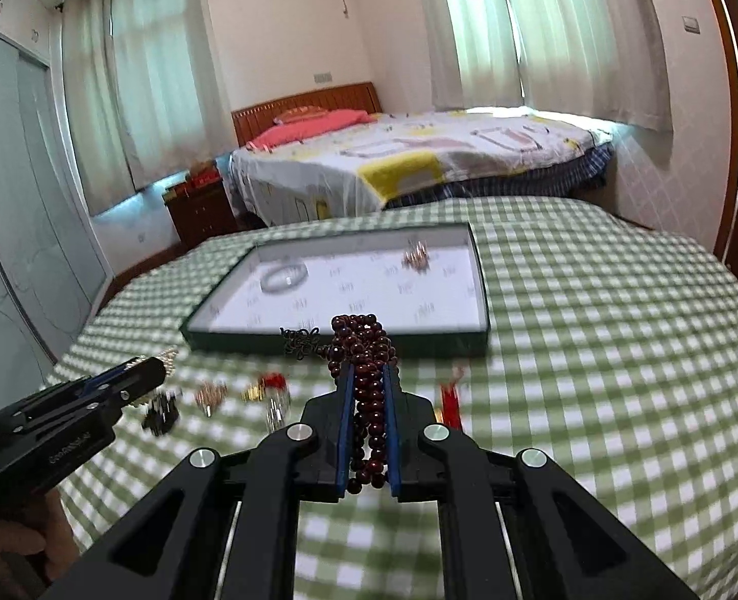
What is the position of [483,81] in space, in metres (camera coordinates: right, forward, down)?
(0.710, 1.503, -1.340)

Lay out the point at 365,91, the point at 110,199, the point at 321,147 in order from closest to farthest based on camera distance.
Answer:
the point at 321,147, the point at 110,199, the point at 365,91

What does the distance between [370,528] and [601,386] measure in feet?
0.67

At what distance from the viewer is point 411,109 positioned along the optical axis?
2.32 meters

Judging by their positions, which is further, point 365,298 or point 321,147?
point 321,147

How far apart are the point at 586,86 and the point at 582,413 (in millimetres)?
1650

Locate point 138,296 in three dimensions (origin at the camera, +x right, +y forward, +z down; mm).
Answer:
(-469, 515, -4)

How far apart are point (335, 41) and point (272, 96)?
85.5 cm

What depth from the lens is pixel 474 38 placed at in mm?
1357

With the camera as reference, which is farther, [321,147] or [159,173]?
[159,173]

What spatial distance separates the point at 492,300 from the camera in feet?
1.04

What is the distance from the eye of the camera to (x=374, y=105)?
2.61m

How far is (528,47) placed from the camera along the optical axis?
3.715ft

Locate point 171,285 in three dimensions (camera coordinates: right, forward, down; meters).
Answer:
(-0.378, 0.518, -0.026)

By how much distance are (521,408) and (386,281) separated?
223 mm

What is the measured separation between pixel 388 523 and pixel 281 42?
310.9 cm

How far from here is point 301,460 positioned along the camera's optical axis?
7.2cm

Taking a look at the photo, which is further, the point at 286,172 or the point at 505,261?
the point at 286,172

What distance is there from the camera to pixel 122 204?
187.5 cm

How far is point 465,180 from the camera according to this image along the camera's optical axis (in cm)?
76.3

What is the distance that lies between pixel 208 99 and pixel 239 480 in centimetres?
268.4

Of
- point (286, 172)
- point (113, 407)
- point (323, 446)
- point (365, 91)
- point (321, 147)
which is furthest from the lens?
point (365, 91)

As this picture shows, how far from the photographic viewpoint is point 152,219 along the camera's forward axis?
6.819ft
